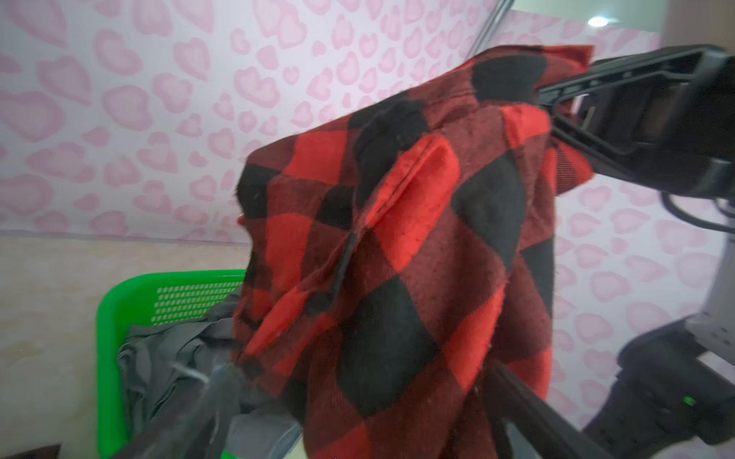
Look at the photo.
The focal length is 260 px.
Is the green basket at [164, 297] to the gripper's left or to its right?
Left.
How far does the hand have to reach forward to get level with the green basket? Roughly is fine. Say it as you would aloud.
Two hundred fifty-six millimetres.
